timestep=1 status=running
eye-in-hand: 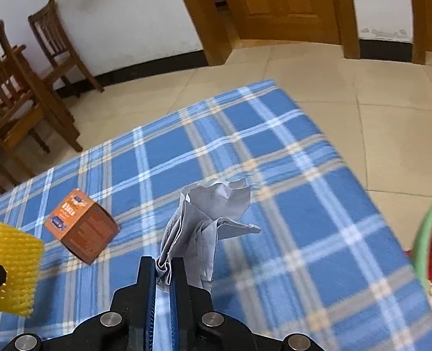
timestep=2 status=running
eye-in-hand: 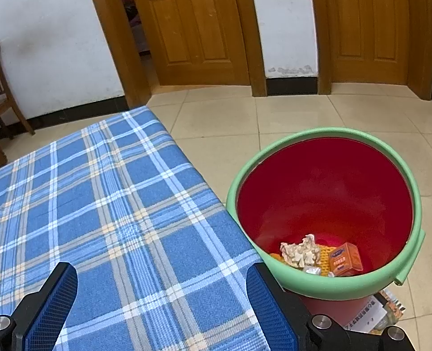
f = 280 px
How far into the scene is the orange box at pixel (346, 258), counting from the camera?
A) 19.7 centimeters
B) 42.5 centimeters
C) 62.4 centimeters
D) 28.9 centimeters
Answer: B
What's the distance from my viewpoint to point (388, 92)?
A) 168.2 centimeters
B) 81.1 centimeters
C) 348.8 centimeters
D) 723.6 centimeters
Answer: A
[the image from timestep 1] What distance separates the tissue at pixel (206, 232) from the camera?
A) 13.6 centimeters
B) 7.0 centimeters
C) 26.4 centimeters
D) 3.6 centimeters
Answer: A
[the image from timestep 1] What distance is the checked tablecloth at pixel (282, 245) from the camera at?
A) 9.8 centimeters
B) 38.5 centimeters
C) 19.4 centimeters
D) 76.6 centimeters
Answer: C
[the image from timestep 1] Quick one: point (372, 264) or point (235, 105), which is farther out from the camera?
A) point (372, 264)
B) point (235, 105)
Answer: B
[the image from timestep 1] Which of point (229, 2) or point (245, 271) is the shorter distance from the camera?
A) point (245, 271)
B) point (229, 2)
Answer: A
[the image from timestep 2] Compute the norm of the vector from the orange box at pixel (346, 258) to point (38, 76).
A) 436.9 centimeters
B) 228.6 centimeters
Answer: B
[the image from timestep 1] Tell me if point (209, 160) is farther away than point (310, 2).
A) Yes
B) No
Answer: B
